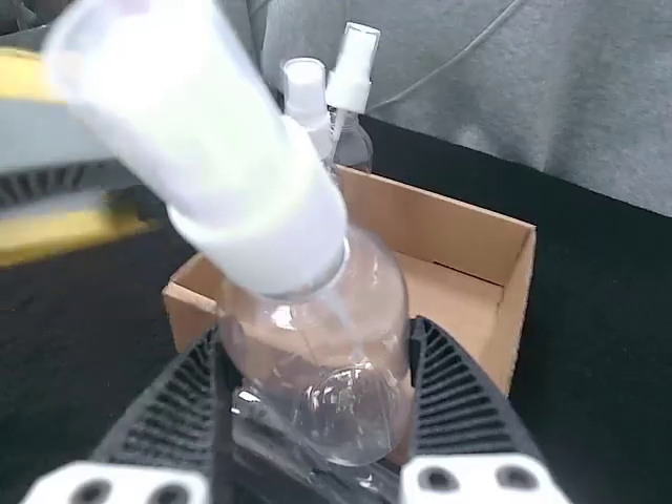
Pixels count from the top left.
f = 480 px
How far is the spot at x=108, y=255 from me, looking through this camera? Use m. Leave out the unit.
0.296
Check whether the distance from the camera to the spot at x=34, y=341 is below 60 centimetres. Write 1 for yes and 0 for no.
1
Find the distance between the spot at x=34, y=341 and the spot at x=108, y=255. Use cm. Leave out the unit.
6.7
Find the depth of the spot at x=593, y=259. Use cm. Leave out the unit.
33.0
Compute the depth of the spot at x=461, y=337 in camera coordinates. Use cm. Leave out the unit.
27.2
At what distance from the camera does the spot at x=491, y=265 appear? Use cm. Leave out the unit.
29.8
